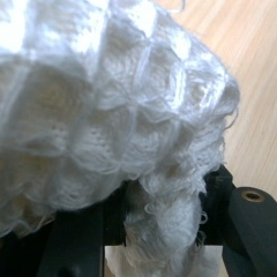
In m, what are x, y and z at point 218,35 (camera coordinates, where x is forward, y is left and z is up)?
(0.278, -0.088, 0.114)

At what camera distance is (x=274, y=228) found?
0.198ft

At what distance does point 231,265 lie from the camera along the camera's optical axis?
70 mm

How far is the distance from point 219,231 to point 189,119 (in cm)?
4.0

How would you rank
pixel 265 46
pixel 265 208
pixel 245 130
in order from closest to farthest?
pixel 265 208, pixel 245 130, pixel 265 46

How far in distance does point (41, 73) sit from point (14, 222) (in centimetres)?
3.6

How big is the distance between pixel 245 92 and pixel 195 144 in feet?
0.592

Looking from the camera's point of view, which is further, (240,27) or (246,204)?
(240,27)

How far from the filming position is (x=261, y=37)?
0.260 meters

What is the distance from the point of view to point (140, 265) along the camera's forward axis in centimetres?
7.5

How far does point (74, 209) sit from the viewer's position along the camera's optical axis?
0.214ft

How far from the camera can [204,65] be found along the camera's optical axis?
6.7 centimetres

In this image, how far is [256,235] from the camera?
0.058 meters

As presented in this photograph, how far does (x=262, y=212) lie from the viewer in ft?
0.217

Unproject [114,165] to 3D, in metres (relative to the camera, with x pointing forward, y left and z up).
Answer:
(0.060, 0.006, -0.007)

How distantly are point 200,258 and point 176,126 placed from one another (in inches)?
1.84

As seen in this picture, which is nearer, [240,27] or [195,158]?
[195,158]
